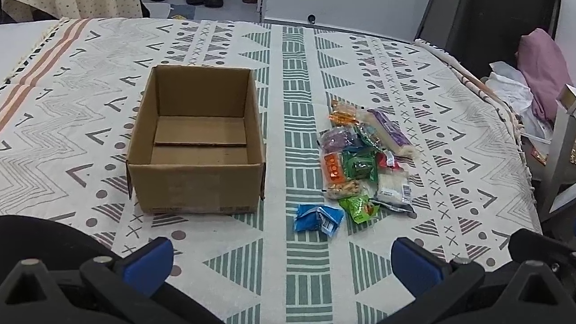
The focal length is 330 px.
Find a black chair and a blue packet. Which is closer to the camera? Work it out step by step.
Black chair: at (498, 4), depth ≈ 74.8 cm
Blue packet: at (318, 217), depth ≈ 41.7 cm
Compare the depths: 41.7 < 74.8
Answer: blue packet
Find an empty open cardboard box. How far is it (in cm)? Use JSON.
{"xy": [197, 148], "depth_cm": 48.8}
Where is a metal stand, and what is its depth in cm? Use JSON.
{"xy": [569, 148], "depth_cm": 48.9}
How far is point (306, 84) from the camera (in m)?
0.67
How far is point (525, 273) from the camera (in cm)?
7.2
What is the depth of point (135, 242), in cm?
38.2
